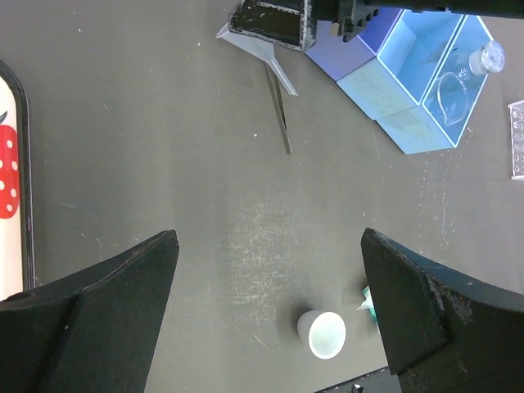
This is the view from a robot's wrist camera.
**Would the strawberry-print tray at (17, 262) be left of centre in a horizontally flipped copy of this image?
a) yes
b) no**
b

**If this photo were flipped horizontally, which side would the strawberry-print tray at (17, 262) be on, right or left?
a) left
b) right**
b

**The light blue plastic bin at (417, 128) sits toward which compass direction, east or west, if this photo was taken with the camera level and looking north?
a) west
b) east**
b

